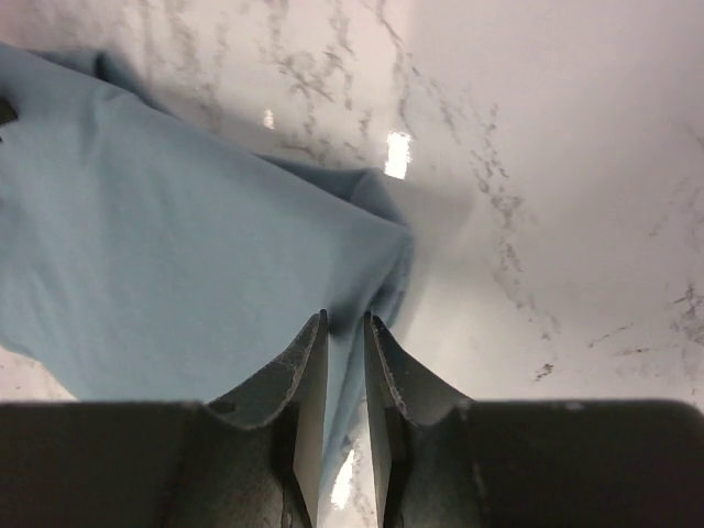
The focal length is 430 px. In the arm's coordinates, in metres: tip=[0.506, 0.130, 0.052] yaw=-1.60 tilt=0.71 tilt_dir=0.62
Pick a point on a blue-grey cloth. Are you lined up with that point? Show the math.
Blue-grey cloth: at (169, 255)
Going straight down, the gripper lands at: (354, 316)
Offset right in the image ≈ -0.101 m
Offset up in the image ≈ 0.007 m
Image right, in the arm's axes = (cos(yaw), sin(yaw)) = (cos(-1.60), sin(-1.60)) = (-0.029, -1.000)
Image up, in the arm's axes = (-sin(yaw), cos(yaw)) = (1.000, -0.029)
Move = offset right * image right + offset up * image up = -0.101 * (-0.029, -1.000) + 0.007 * (1.000, -0.029) = (0.010, 0.101) m
Goal = tip + move = (0.506, 0.130) + (0.010, 0.101) = (0.516, 0.231) m
Length of the move = sqrt(0.010^2 + 0.101^2) = 0.101 m
Lined up (within 0.02 m)? 0.101 >= 0.02, so no
